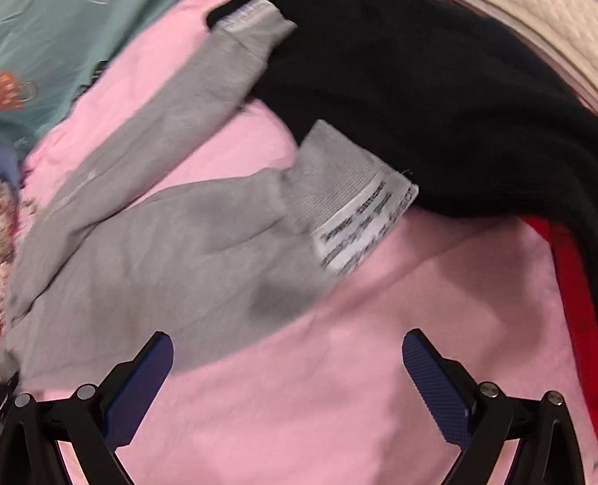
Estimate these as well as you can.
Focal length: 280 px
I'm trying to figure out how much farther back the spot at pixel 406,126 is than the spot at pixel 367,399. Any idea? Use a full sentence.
Subtracting the depth of the spot at pixel 367,399 from that of the spot at pixel 406,126 gives 2.7cm.
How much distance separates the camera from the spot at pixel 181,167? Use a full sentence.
From the viewpoint of this photo, the spot at pixel 181,167 is 25.4cm away.
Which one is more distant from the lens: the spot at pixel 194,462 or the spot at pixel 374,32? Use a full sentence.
When the spot at pixel 194,462 and the spot at pixel 374,32 are compared by camera distance, the farther is the spot at pixel 374,32.
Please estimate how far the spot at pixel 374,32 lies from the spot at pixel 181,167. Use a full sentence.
The segment joining the spot at pixel 374,32 and the spot at pixel 181,167 has a length of 22.2cm.
